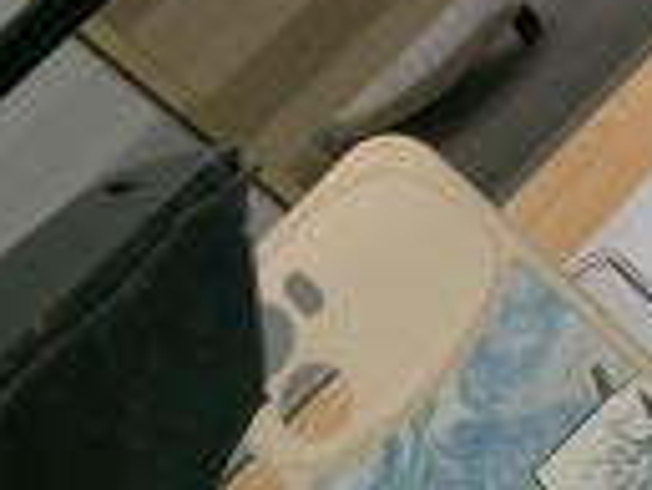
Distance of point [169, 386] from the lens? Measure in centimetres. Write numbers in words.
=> nine centimetres
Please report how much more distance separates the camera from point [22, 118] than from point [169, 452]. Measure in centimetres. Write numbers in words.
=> one hundred twenty-seven centimetres
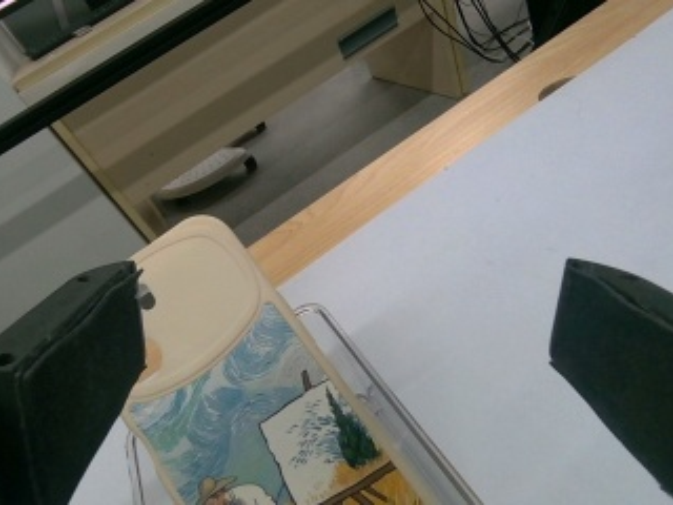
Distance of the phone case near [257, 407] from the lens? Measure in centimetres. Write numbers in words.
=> eighteen centimetres
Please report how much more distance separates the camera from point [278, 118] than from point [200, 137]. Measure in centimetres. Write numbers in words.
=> eighty-two centimetres
